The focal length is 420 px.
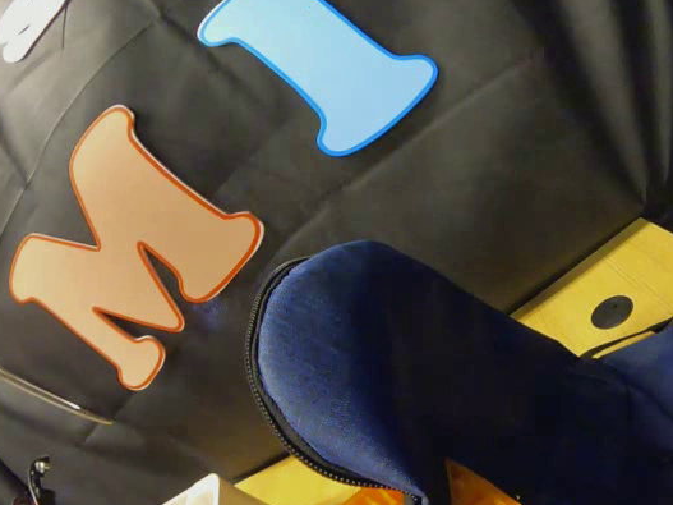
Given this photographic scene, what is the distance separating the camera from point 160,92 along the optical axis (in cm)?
43.4

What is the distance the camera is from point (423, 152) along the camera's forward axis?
16.99 inches

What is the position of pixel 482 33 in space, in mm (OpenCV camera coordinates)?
(142, -282, 375)

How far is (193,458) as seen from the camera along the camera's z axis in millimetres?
665

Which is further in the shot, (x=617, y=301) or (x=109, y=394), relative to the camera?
(x=109, y=394)

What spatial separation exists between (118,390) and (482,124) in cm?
70.5

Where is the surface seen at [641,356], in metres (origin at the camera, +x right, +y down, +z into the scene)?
(0.238, 0.090, 0.247)

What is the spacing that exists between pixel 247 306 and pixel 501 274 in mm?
330

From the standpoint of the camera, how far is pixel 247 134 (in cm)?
44.4

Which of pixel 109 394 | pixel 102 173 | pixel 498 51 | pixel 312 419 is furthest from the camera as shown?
pixel 109 394

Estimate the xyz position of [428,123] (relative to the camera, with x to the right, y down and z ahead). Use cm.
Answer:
(9.3, -16.2, 41.9)

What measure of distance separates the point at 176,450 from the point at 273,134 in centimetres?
64.9

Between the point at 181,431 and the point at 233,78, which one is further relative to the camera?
the point at 181,431

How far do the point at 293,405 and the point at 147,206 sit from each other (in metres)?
0.446

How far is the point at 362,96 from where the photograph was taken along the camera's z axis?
41.6cm

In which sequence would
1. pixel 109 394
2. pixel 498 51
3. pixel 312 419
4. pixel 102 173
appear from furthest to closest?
pixel 109 394 > pixel 102 173 > pixel 498 51 > pixel 312 419

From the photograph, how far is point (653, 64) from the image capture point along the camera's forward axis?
0.345 meters

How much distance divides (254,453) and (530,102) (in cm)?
75.2

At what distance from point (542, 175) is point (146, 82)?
0.500 m

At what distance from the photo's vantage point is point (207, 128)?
44.4 centimetres

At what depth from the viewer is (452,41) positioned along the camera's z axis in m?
0.383

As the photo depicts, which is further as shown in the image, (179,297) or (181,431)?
(181,431)

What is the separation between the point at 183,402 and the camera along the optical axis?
0.600 metres
